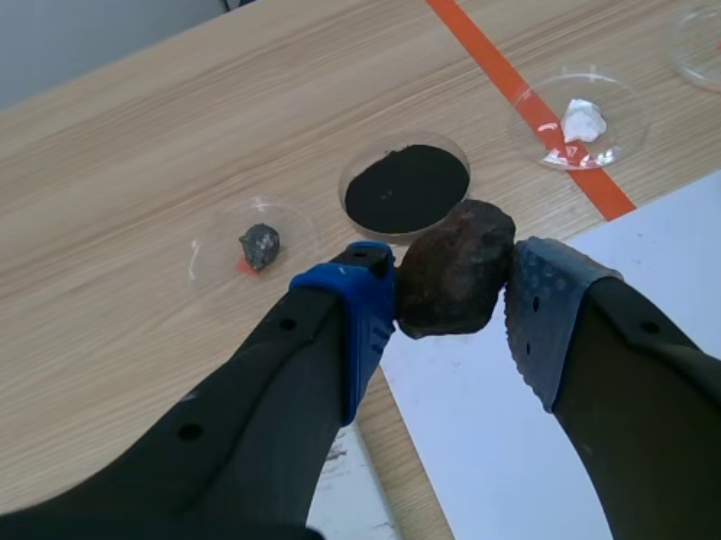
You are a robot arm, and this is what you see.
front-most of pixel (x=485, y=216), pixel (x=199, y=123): Pixel (x=485, y=216)
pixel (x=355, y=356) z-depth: 126 mm
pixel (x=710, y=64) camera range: 376 mm
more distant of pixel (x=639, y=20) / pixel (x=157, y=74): Pixel (x=157, y=74)
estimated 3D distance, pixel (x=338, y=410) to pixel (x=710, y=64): 393 mm
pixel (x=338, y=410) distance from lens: 126 mm
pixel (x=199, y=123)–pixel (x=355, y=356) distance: 400 mm
